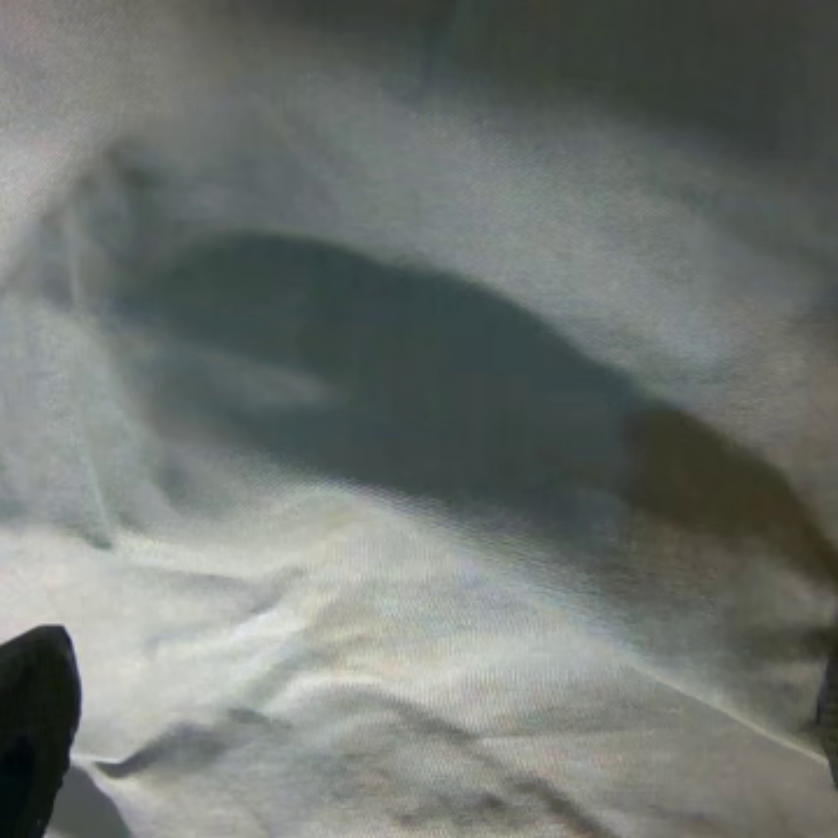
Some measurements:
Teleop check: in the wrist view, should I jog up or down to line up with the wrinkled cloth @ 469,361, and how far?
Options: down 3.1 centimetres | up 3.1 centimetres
up 3.1 centimetres
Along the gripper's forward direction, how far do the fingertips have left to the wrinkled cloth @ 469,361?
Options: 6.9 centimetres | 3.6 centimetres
3.6 centimetres
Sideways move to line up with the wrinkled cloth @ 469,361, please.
right 0.3 centimetres
